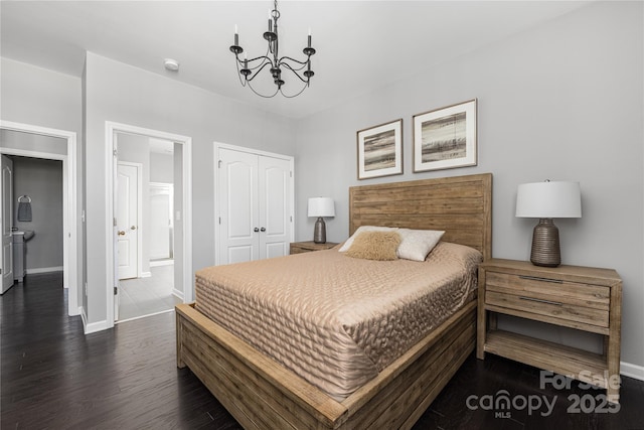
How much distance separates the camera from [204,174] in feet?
11.3

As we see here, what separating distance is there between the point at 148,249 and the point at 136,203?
0.87 meters

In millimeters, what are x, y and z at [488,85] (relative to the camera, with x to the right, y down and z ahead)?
(1549, -1207, 2502)

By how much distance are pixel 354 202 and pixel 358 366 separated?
265 centimetres

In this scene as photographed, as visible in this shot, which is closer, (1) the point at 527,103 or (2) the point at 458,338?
(2) the point at 458,338

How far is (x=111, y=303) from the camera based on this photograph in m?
2.75

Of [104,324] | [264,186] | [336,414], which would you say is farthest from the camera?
[264,186]

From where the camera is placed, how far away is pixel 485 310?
6.91ft

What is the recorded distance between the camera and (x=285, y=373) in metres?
1.18

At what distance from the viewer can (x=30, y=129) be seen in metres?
2.82

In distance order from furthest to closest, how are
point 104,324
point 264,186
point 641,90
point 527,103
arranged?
point 264,186
point 104,324
point 527,103
point 641,90

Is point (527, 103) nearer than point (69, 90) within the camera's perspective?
Yes

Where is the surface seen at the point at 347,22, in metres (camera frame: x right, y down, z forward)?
(0.21, -1.59, 2.22)

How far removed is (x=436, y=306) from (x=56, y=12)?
354cm

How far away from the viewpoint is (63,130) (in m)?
3.01

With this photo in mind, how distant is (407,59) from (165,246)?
7.00m

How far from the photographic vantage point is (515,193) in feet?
7.73

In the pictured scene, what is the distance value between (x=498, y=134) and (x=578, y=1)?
1.02 metres

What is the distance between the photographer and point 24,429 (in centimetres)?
142

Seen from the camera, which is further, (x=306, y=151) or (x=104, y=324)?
(x=306, y=151)

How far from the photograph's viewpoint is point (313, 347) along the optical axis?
1.11 metres

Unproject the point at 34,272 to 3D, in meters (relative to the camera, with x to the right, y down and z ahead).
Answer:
(-5.68, 1.13, 5.32)

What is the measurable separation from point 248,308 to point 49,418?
4.18ft
